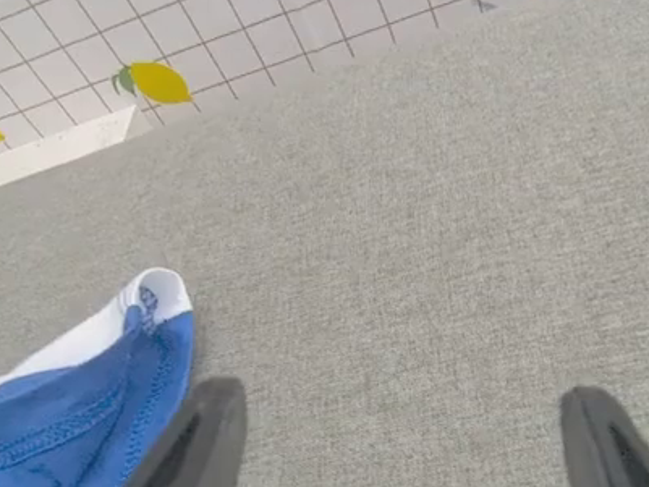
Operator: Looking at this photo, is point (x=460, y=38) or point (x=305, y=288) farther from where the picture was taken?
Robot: Point (x=460, y=38)
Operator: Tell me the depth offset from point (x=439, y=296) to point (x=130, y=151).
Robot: 17.6 centimetres
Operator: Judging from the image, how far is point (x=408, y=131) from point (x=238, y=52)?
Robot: 63.6 centimetres
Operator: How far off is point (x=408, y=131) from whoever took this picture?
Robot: 31.3 centimetres
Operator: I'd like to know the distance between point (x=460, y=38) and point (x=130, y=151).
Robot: 17.1 centimetres
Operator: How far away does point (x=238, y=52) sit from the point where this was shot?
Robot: 91.5 centimetres
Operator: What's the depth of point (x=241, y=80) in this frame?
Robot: 93.1 centimetres
